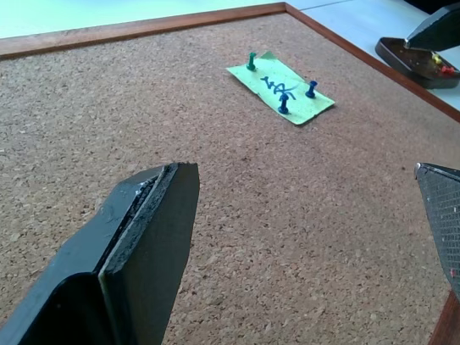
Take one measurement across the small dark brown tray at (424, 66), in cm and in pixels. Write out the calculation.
True size ~ 10.3 cm
Edges: (380, 40), (456, 85)
Size in the image = sqrt((456 - 380)**2 + (85 - 40)**2) = 88 px
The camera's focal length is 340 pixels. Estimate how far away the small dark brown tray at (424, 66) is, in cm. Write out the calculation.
Distance from the camera = focal length * true size / size in the image = 340 * 10.3 / 88 = 39.8 cm
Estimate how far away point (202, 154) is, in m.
0.19
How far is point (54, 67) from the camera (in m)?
0.20
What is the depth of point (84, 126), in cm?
17.5
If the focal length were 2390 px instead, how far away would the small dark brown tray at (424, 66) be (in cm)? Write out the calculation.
Distance from the camera = focal length * true size / size in the image = 2390 * 10.3 / 88 = 279.7 cm
